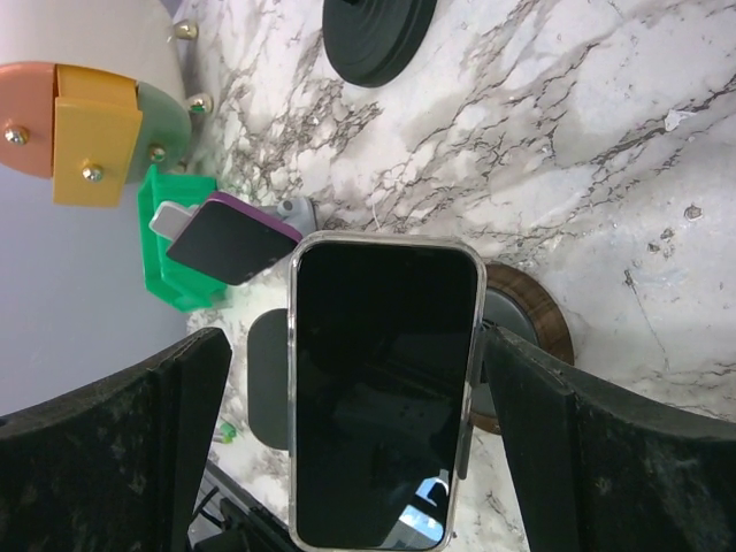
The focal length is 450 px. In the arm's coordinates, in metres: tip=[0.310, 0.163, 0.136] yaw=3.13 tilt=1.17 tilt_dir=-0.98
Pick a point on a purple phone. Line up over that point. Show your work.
Purple phone: pixel (231, 240)
Going straight down, the gripper lands at: (455, 327)
Offset right in the image ≈ -0.210 m
Offset up in the image ≈ 0.050 m
Image right, in the arm's axes = (cos(yaw), sin(yaw)) = (cos(3.13), sin(3.13)) = (-1.000, 0.012)
Image up, in the arm's axes = (-sin(yaw), cos(yaw)) = (-0.012, -1.000)
Move = offset right * image right + offset up * image up = -0.210 * (-1.000, 0.012) + 0.050 * (-0.012, -1.000) = (0.209, -0.053) m
Target = tip + move = (0.310, 0.163) + (0.209, -0.053) = (0.519, 0.110) m
Distance to move = sqrt(0.209^2 + (-0.053)^2) = 0.216 m
Lined up before the move (within 0.02 m)? 0.216 >= 0.02, so no
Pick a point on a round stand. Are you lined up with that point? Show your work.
Round stand: pixel (374, 37)
Going straight down, the gripper lands at: (455, 327)
Offset right in the image ≈ -0.109 m
Offset up in the image ≈ 0.177 m
Image right, in the arm's axes = (cos(yaw), sin(yaw)) = (cos(3.13), sin(3.13)) = (-1.000, 0.012)
Image up, in the arm's axes = (-sin(yaw), cos(yaw)) = (-0.012, -1.000)
Move = offset right * image right + offset up * image up = -0.109 * (-1.000, 0.012) + 0.177 * (-0.012, -1.000) = (0.107, -0.178) m
Target = tip + move = (0.310, 0.163) + (0.107, -0.178) = (0.417, -0.015) m
Distance to move = sqrt(0.107^2 + (-0.178)^2) = 0.208 m
Lined up (within 0.02 m)? 0.208 >= 0.02, so no
